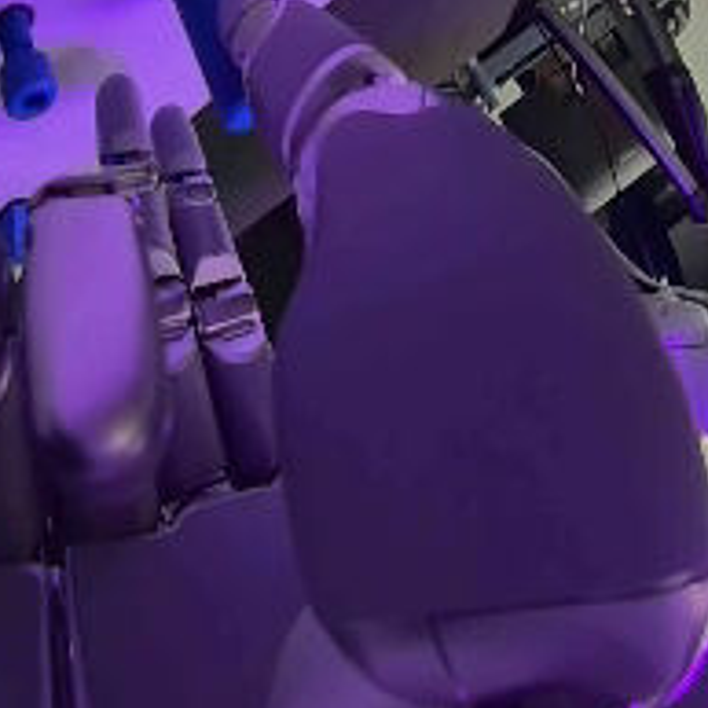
[request] From the camera's point of view, is point <438, 56> or point <592, 174> farther away? Answer in a sentence.
[reply] Point <592, 174> is deeper.
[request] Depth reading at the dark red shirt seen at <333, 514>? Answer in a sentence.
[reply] There isn't a dark red shirt in this view.
[request] Give the depth of the slim blue peg seen at <210, 23> relative to the camera. Tell me briefly.
[reply] 103 millimetres.
[request] Which object has the greater depth, point <12, 174> or point <9, 75>? Answer in a sentence.
[reply] Point <12, 174> sits farther back.
